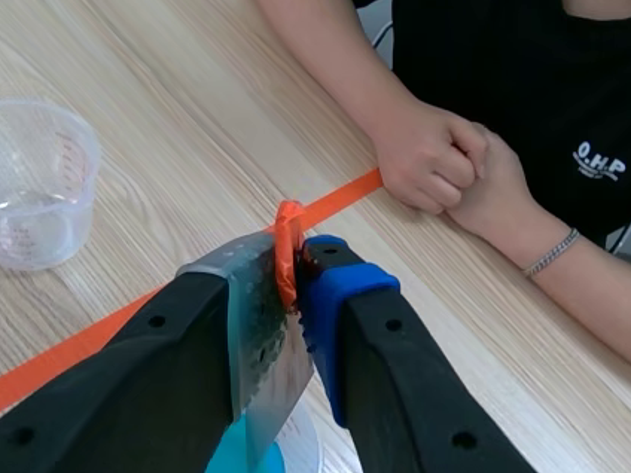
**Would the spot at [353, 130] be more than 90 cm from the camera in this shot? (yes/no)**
No

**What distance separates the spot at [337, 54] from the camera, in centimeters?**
About 58.8 cm

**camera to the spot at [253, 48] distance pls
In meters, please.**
About 0.624 m

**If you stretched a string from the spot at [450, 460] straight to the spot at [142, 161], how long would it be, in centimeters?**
About 47.3 cm

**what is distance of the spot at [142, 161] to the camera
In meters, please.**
About 0.499 m

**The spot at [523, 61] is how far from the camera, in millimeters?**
About 548 mm

